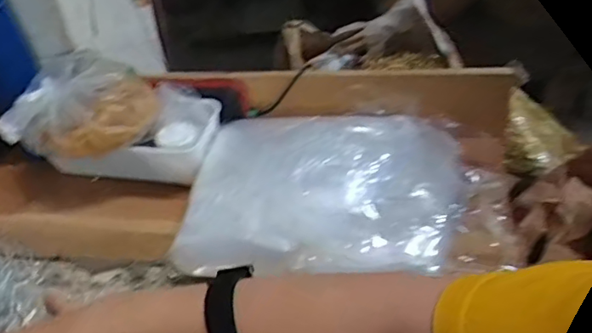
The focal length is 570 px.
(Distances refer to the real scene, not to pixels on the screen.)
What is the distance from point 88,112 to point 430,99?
1.159 ft

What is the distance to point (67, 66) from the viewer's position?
0.609 meters

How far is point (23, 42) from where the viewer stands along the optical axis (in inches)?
24.89

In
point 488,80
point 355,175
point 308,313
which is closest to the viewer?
point 308,313

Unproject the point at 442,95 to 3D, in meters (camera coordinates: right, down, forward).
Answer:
(0.154, -0.075, 0.603)

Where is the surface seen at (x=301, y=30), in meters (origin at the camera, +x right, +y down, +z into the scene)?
(0.010, -0.252, 1.059)

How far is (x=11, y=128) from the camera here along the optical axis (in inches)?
22.57

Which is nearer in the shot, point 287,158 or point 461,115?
point 287,158

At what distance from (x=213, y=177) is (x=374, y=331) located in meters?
0.279

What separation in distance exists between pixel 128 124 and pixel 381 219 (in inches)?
10.84

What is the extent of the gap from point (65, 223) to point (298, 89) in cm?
28.9

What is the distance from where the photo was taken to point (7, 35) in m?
0.614

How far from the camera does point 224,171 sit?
57.3cm

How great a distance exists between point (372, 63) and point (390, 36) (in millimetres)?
86

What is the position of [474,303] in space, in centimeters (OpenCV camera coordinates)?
(9.7, 7.4, 31.0)

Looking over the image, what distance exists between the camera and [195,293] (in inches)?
16.28

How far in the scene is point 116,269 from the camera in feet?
1.854

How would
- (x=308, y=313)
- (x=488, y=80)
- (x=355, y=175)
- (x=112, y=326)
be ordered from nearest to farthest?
(x=308, y=313) → (x=112, y=326) → (x=355, y=175) → (x=488, y=80)

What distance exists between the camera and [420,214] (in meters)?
0.504

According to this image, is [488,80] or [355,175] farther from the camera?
[488,80]

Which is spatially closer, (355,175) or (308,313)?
(308,313)

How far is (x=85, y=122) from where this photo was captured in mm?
575

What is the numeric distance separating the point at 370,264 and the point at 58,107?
1.118 ft
